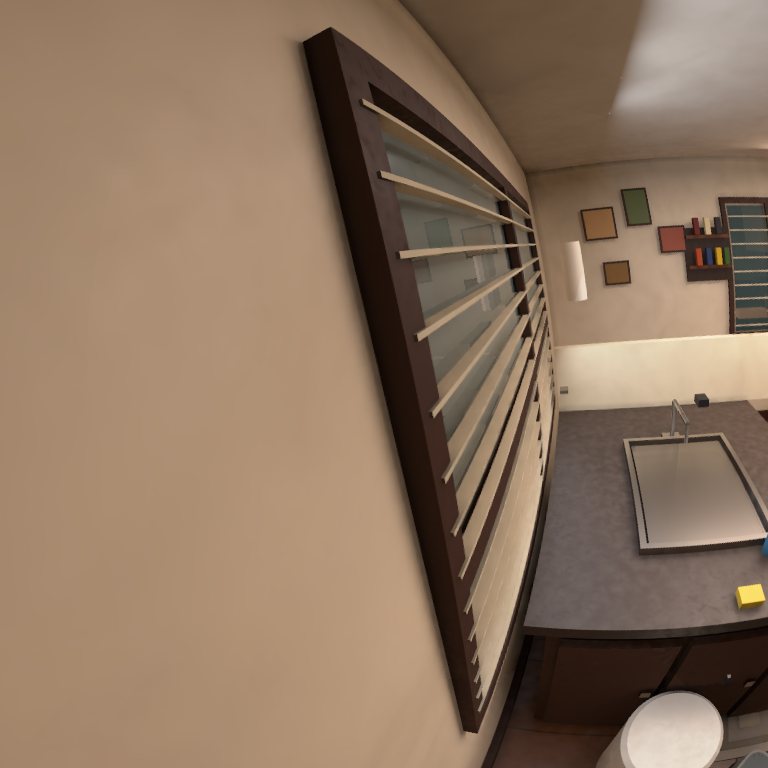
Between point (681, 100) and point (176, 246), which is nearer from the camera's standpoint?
point (176, 246)

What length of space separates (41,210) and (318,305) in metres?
0.237

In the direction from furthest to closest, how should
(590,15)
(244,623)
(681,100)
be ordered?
(681,100) → (590,15) → (244,623)

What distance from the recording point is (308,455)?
0.998 feet

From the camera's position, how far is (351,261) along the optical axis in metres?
0.377

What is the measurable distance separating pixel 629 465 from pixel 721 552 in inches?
25.30

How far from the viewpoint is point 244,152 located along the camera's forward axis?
0.809 feet

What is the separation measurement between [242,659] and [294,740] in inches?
5.25

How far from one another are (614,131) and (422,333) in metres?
2.542

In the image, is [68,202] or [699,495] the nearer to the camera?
[68,202]

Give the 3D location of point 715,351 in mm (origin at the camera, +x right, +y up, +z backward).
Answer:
(1959, 192, -1627)

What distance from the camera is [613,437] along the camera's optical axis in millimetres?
1762

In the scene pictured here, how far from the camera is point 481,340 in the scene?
70.6cm

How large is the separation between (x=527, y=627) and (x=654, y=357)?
172.7 centimetres

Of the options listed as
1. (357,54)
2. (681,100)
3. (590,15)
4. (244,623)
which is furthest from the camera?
(681,100)

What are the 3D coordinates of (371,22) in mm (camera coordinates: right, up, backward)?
(-22, 648, -458)

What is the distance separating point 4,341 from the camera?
111mm

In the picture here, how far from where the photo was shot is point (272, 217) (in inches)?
10.91

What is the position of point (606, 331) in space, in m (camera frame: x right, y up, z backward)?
(2.151, 0.508, -3.204)

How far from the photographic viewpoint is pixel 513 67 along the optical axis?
1010 millimetres

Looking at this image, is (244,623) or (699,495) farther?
(699,495)

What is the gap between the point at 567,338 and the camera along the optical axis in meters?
3.412

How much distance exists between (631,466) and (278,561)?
1.695 m
